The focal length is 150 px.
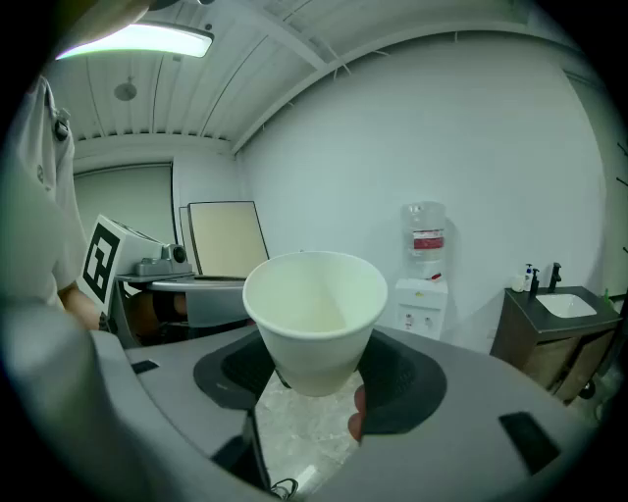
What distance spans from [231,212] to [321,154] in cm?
141.2

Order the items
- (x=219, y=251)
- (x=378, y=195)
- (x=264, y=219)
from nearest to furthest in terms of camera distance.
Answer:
1. (x=378, y=195)
2. (x=219, y=251)
3. (x=264, y=219)

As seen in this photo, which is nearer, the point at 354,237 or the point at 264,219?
the point at 354,237

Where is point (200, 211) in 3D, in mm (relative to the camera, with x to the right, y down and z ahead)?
(-1456, -484, 1577)

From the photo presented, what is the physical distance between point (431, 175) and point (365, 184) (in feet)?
1.556

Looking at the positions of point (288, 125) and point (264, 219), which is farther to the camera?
point (264, 219)

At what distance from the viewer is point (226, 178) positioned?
6.812ft

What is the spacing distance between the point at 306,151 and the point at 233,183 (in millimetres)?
1509

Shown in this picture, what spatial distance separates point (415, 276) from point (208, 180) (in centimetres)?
276.3

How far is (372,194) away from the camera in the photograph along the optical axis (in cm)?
104.2

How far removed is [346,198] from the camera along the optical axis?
1.180 m

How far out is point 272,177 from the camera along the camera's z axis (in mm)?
1748

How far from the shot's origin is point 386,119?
83.7 centimetres

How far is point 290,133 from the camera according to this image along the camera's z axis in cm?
143.3

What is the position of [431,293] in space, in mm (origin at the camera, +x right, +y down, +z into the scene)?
(620, 238, 659)

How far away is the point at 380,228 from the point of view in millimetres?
1054

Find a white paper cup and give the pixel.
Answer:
(315, 317)

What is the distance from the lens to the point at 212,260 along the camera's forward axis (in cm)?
159.8
